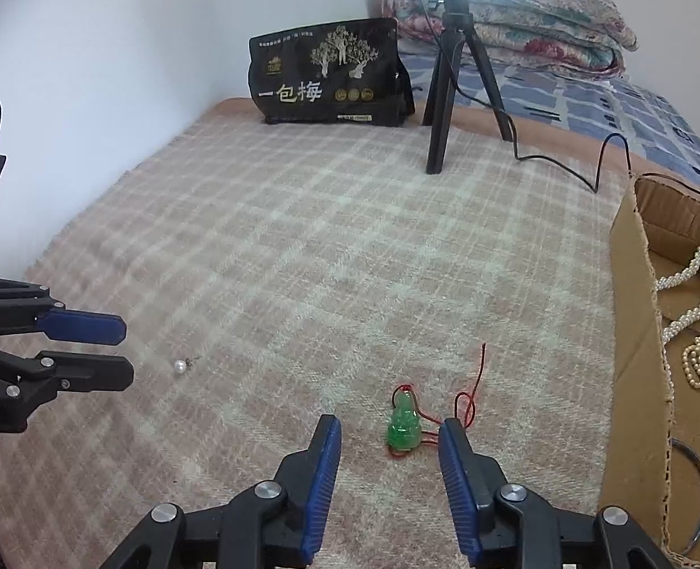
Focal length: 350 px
[request] How much distance separates the camera from pixel 442,304 (inches)? Tell me briefly.
[reply] Pixel 442,304 sits 8.2 inches from the camera.
[request] Is it pixel 445,189 or pixel 219,111 that's closer to the camera? Tell me briefly.
[reply] Between pixel 219,111 and pixel 445,189, the nearer to the camera turns out to be pixel 445,189.
[request] Looking at this photo, is pixel 328,481 farther from the camera than pixel 364,132?
[reply] no
[request] Tell me the distance from the viewpoint to pixel 404,216. (in inches) Tell me briefly.
[reply] The distance from the camera to pixel 404,216 is 10.9 inches.
[request] If I'm looking through this camera, how far away is pixel 588,183 (inches)? Tell me briefly.
[reply] The range from the camera to pixel 588,183 is 11.1 inches.
